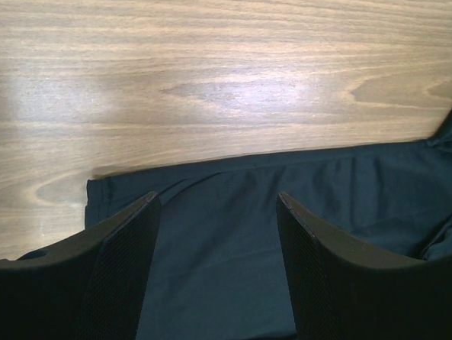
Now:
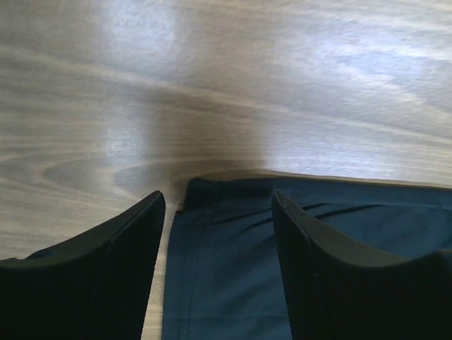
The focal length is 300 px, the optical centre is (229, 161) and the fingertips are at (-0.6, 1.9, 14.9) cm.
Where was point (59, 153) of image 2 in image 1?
out of view
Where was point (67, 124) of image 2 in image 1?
out of view
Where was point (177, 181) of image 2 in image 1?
[83, 186]
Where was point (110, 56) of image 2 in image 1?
[21, 114]
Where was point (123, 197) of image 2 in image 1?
[46, 206]
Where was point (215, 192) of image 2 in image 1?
[108, 188]
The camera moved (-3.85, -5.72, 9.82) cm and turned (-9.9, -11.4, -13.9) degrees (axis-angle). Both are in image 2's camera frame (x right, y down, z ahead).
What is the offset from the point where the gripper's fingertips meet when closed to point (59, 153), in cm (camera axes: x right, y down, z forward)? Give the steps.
In image 1: out of view, so can't triangulate
Depth by eye ≈ 15.0 cm
Right of the camera = (x − centre x) × depth ÷ focal length = (59 − 229) × 15.0 ÷ 300 = -8.5 cm
Down from the camera = (y − centre y) × depth ÷ focal length = (153 − 161) × 15.0 ÷ 300 = -0.4 cm
Offset = (right, down, depth) − fingertips = (-8.5, -0.4, 15.0) − (-0.6, 1.9, 14.9) = (-7.9, -2.3, 0.1) cm
Between the fingers? no
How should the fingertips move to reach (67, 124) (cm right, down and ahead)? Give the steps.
In image 1: out of view, so can't triangulate
Depth by eye ≈ 14.5 cm
Right of the camera = (x − centre x) × depth ÷ focal length = (67 − 229) × 14.5 ÷ 300 = -7.8 cm
Down from the camera = (y − centre y) × depth ÷ focal length = (124 − 161) × 14.5 ÷ 300 = -1.8 cm
Offset = (right, down, depth) − fingertips = (-7.8, -1.8, 14.5) − (-0.6, 1.9, 14.9) = (-7.2, -3.7, -0.4) cm
Between the fingers? no
